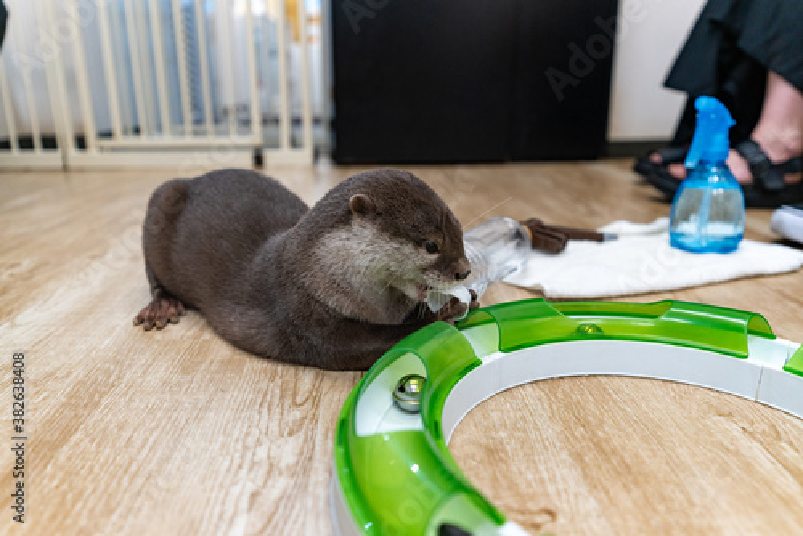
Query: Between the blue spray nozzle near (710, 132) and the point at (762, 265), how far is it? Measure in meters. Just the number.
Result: 0.186
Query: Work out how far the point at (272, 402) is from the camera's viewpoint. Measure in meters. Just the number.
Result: 0.833
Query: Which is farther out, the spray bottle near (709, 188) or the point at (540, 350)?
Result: spray bottle near (709, 188)
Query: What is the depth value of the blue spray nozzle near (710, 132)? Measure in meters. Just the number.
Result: 1.177
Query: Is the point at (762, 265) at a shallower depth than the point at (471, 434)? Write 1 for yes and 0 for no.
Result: 0
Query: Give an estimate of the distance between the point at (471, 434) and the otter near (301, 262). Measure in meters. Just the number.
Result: 0.230
